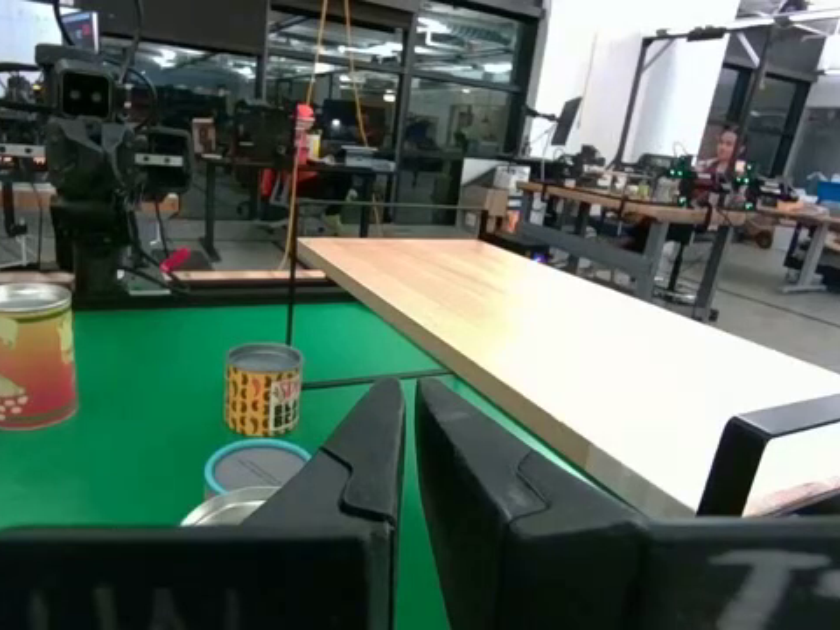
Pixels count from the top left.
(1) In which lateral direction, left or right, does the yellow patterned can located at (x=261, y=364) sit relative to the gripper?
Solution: left
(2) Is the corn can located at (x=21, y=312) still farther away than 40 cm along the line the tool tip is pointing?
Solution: no
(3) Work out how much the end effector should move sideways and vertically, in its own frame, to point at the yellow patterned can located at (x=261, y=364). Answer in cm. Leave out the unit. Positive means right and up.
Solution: (-9, -15)
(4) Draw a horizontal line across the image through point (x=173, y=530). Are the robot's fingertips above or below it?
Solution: above
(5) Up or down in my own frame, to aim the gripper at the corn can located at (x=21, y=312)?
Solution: down
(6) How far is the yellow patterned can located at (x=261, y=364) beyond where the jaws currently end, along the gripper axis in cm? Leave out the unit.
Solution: 33
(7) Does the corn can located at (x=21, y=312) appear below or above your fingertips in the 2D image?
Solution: above
